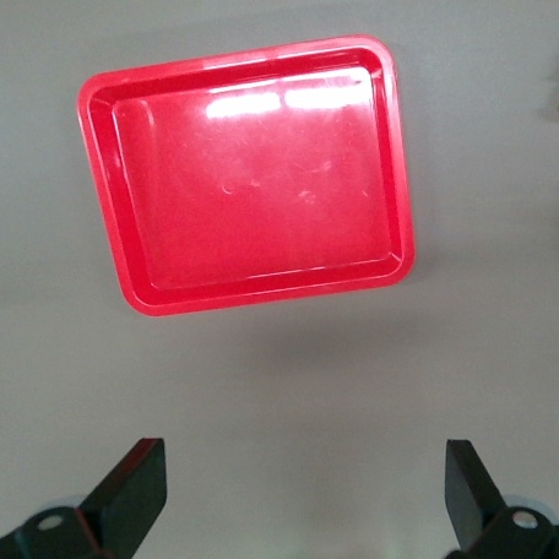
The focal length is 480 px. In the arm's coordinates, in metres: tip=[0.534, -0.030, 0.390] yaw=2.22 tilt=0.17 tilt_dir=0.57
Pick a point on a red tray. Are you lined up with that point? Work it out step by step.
Red tray: at (248, 174)
Going straight down, the gripper lands at: (332, 239)
Error right in the image ≈ -0.091 m
Error up in the image ≈ 0.074 m
Image right, in the arm's axes = (cos(yaw), sin(yaw)) = (cos(2.22), sin(2.22)) = (-0.605, 0.797)
Image up, in the arm's axes = (-sin(yaw), cos(yaw)) = (-0.797, -0.605)
Move = error right · image right + error up · image up = -0.091 · (-0.605, 0.797) + 0.074 · (-0.797, -0.605) = (-0.004, -0.117) m
Target = tip + move = (0.534, -0.030) + (-0.004, -0.117) = (0.530, -0.147) m
Length of the move = √((-0.004)² + (-0.117)²) = 0.117 m
Lined up (within 0.02 m)? 0.117 ≥ 0.02, so no
